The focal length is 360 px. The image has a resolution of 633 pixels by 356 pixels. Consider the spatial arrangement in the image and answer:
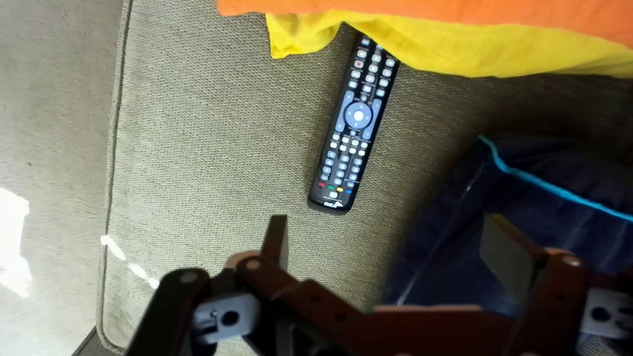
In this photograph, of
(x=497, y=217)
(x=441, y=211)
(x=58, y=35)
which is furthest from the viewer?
(x=58, y=35)

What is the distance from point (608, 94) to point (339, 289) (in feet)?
1.154

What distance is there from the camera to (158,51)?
0.361 m

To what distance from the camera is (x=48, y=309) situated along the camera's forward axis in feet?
3.486

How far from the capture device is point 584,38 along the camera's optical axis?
10.20 inches

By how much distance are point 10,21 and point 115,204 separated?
633 millimetres

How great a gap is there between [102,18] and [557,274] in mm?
890

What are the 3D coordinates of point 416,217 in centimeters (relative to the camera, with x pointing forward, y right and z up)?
(41.2, 11.0, -4.2)

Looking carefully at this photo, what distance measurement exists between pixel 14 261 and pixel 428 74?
1.188 m

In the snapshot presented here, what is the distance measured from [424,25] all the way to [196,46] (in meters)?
0.216

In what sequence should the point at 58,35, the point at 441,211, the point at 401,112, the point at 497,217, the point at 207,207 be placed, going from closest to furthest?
the point at 497,217 → the point at 441,211 → the point at 401,112 → the point at 207,207 → the point at 58,35

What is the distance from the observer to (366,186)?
0.401m

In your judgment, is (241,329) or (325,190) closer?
(241,329)

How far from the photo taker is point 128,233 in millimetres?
437

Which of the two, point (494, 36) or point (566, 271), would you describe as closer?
point (566, 271)

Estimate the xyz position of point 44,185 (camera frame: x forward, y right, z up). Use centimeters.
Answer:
(90.1, -68.2, -1.1)

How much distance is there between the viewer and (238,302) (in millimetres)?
111

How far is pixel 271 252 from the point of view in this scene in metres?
0.126

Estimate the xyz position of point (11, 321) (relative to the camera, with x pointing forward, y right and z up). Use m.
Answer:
(1.092, -0.926, -0.424)

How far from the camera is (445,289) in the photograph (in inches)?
12.90

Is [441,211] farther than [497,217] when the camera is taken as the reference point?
Yes

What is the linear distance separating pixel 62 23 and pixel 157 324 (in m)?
0.899

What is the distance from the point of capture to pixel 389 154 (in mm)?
390
